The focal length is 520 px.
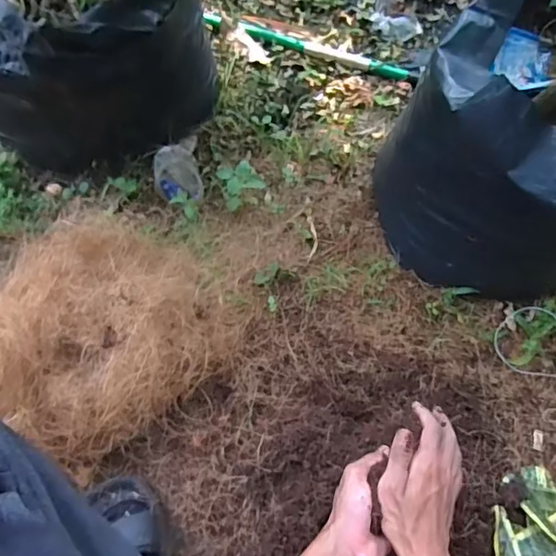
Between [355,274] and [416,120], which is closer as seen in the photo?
[416,120]

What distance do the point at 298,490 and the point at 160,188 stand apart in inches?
18.70

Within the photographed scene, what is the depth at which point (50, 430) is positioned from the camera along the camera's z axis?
572 millimetres

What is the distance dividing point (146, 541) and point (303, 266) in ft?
1.346

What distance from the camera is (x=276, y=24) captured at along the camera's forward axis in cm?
105.2

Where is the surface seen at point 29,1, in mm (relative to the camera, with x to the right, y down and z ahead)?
(-326, -364, 712)

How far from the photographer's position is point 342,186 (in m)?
0.851

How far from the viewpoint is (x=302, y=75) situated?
993 millimetres

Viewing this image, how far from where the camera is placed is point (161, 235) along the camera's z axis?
775 millimetres

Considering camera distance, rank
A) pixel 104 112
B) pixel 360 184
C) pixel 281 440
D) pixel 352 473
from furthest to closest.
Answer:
pixel 360 184 > pixel 104 112 > pixel 281 440 > pixel 352 473

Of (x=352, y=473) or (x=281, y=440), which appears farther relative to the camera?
(x=281, y=440)

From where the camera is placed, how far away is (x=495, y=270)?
2.306 ft

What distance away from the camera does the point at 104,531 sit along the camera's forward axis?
0.438m

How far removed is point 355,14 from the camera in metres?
1.088

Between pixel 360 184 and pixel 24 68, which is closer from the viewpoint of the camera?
pixel 24 68

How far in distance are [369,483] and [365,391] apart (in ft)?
0.589

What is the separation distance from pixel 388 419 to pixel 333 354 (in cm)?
11.8

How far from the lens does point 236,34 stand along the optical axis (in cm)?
102.9

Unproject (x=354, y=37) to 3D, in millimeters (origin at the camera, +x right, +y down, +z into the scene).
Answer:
(154, -479, 1058)

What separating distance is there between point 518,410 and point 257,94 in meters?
0.670

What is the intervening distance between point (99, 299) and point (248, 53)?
0.620 m

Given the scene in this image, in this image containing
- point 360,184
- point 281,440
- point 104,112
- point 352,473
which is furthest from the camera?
point 360,184

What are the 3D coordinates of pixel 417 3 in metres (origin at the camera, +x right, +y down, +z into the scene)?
(0.300, -0.586, 1.135)
